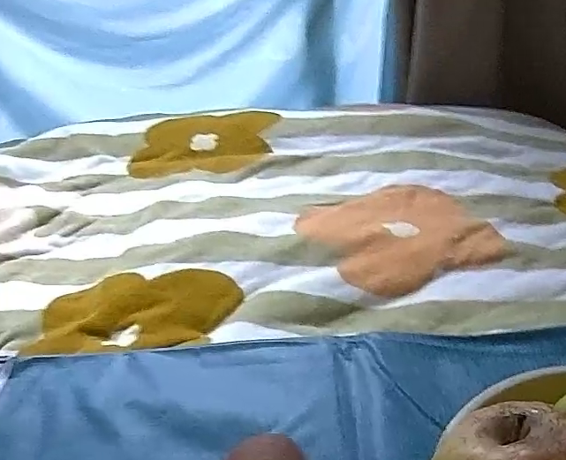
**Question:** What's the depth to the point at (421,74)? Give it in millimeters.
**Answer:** 1452

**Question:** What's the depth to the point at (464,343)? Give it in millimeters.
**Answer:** 409

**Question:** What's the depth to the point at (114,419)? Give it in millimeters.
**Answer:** 363

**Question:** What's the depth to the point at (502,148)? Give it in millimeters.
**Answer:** 1147

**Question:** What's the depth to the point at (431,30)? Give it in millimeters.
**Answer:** 1393

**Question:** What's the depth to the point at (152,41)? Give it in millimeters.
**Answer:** 1531

